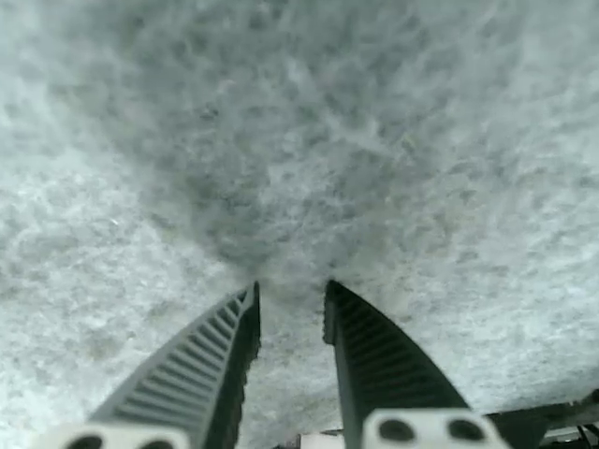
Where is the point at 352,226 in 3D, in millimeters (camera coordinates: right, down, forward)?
(14, 0, 107)

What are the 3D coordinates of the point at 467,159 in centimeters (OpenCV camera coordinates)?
(3.7, -1.4, 9.2)

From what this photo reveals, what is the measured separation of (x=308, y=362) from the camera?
165mm

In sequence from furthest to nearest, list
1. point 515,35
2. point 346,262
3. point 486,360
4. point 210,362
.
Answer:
point 486,360 → point 346,262 → point 210,362 → point 515,35

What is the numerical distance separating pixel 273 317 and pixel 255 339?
23 mm

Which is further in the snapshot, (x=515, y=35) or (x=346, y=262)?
(x=346, y=262)

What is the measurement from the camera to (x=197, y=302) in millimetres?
130

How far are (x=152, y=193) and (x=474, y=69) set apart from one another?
71 mm

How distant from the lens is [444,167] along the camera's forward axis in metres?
0.093

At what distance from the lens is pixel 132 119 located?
0.081 metres

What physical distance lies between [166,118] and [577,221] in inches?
4.04

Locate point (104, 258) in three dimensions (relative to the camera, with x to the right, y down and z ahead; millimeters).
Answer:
(-51, 9, 112)

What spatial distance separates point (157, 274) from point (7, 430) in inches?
6.67

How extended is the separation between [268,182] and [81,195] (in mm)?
42

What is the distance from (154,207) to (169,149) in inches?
0.71

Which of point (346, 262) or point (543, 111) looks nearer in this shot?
point (543, 111)

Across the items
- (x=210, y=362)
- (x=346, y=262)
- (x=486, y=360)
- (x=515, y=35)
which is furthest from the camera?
(x=486, y=360)

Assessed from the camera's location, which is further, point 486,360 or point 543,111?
point 486,360

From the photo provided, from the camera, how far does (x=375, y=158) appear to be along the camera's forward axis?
91mm

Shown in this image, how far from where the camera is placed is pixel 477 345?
161 millimetres

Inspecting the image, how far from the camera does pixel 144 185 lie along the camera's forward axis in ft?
0.308

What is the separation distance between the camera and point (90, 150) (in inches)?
3.39

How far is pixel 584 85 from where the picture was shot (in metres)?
0.080
